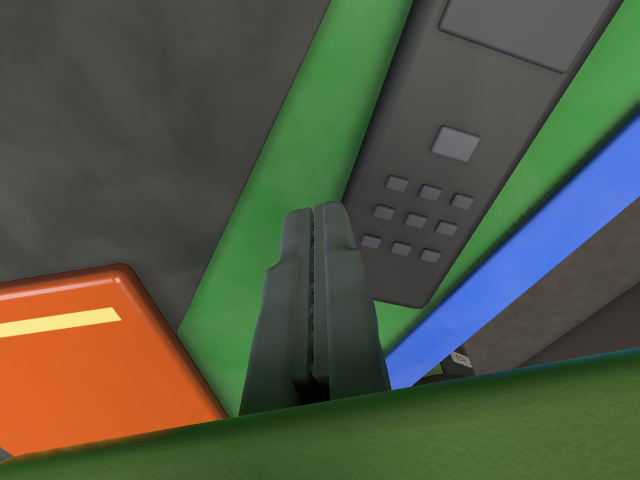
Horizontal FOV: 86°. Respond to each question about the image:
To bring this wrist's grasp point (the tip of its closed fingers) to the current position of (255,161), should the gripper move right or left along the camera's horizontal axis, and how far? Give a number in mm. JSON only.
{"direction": "left", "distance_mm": 30}

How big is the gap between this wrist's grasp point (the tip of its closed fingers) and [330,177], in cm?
2.8

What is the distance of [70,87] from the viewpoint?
141mm

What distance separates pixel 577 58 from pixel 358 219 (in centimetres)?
10.2

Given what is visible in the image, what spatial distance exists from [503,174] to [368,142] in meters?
0.06

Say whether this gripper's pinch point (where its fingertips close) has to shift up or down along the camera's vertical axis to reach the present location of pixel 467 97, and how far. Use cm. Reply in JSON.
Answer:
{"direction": "up", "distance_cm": 4.1}

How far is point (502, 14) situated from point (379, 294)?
13.3cm

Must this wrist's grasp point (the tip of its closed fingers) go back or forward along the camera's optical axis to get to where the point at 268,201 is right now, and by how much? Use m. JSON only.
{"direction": "forward", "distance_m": 0.030}

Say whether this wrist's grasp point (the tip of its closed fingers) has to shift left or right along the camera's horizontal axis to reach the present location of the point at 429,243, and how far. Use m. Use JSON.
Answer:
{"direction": "right", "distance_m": 0.055}

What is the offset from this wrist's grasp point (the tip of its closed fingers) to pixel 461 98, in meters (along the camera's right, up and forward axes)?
(0.055, 0.040, -0.013)

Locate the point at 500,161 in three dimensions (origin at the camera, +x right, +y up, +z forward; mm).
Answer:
(77, 34, 147)

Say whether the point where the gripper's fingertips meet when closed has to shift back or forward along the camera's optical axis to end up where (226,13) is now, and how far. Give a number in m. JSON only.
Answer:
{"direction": "back", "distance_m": 0.019}

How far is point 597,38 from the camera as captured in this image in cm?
12.2

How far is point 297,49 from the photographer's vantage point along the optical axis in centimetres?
13.3

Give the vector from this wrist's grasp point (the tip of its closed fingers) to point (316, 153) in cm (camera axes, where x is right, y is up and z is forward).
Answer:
(-0.2, 2.6, 1.6)

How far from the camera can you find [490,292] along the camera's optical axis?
20.1 cm

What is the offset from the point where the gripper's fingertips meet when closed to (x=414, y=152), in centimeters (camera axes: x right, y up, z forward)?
(4.0, 2.3, -0.1)

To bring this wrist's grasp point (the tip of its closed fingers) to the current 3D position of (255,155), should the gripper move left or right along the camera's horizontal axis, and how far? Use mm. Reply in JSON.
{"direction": "left", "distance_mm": 30}

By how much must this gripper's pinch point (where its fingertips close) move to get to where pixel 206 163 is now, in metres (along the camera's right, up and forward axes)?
(-0.053, 0.021, 0.014)

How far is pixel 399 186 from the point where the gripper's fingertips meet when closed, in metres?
0.04
